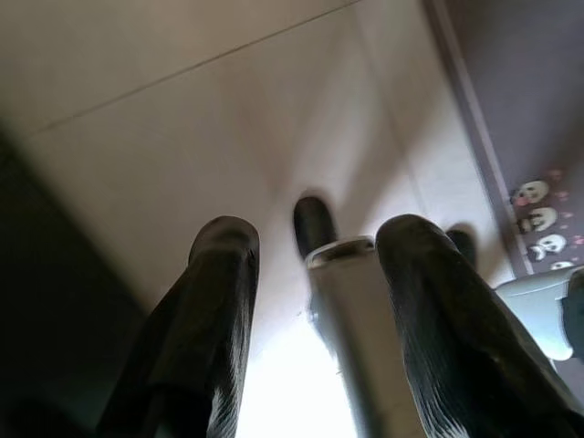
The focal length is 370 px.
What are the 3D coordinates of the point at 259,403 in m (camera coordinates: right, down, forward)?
(-0.066, 0.336, 0.674)

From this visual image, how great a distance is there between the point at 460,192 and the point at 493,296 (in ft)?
1.98

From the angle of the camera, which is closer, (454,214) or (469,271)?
(469,271)

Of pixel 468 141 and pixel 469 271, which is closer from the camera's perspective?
pixel 469 271

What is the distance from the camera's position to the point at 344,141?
2.030ft

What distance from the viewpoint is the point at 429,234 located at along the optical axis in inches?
3.42

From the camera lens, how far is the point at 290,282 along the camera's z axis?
644 mm

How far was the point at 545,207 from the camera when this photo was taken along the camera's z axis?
0.61 metres

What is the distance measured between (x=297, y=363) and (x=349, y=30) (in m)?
0.57

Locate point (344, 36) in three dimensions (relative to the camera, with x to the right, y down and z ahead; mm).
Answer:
(78, -297, 598)

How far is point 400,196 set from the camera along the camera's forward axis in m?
0.62

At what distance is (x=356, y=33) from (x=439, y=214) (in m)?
0.33

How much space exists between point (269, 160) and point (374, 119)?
18.6 centimetres

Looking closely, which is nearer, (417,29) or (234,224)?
(234,224)

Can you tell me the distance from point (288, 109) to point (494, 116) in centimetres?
33.5

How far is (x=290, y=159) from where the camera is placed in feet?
2.05

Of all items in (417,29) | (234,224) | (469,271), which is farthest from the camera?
(417,29)

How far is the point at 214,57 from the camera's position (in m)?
0.61

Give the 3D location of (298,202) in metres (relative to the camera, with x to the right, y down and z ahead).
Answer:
(0.005, -0.029, 0.629)

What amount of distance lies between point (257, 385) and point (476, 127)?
583 millimetres

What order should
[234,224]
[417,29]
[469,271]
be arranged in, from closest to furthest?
1. [469,271]
2. [234,224]
3. [417,29]

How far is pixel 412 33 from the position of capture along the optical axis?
58.8 centimetres

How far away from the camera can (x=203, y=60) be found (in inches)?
23.79
